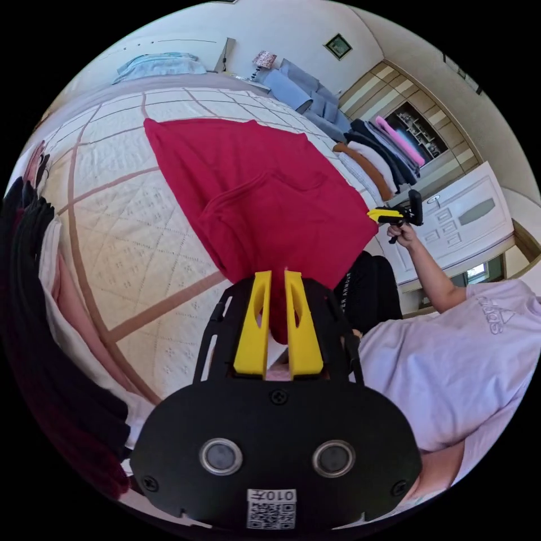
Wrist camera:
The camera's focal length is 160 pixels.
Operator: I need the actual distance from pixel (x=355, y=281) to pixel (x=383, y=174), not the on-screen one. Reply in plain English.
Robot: The Euclidean distance from pixel (x=355, y=281) to pixel (x=383, y=174) measures 20.5 in.
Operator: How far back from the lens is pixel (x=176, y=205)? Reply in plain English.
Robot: The camera is separated from pixel (x=176, y=205) by 6.6 in.
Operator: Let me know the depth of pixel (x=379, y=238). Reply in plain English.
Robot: Looking through the camera, pixel (x=379, y=238) is about 79.2 in away.
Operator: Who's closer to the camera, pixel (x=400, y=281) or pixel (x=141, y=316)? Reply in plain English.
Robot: For pixel (x=400, y=281) versus pixel (x=141, y=316), closer to the camera is pixel (x=141, y=316).
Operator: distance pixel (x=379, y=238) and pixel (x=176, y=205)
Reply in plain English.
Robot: The distance separating pixel (x=379, y=238) and pixel (x=176, y=205) is roughly 101.2 in.
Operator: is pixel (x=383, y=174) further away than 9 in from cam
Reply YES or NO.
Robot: YES
